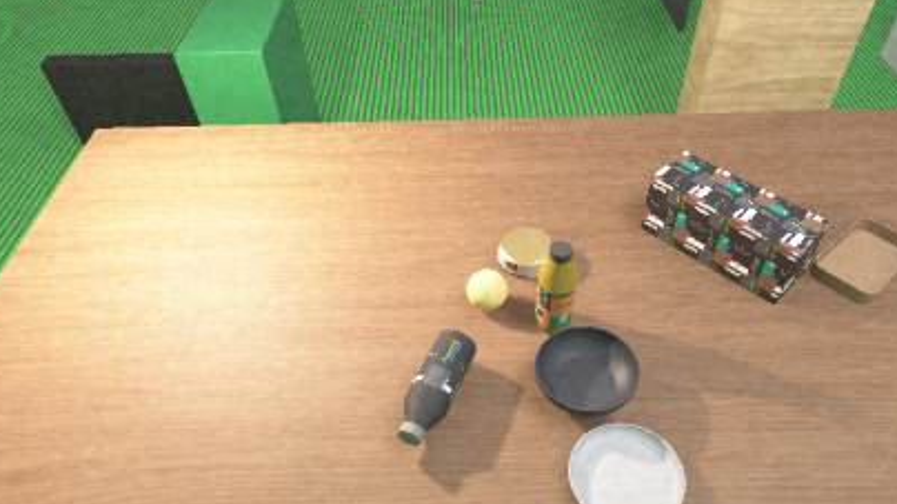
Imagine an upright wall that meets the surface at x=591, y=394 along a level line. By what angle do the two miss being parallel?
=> 90°.
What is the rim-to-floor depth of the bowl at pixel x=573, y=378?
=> 0.037 m.
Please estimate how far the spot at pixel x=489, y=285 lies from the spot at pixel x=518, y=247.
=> 0.108 m.
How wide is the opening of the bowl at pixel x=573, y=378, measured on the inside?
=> 0.128 m.
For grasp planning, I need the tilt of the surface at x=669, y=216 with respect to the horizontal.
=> 90°.
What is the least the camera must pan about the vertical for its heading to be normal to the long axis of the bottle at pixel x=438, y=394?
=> 67°.
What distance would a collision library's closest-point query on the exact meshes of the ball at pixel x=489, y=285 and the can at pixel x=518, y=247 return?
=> 0.036 m.
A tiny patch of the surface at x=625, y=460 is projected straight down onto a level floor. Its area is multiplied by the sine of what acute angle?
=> 90°.
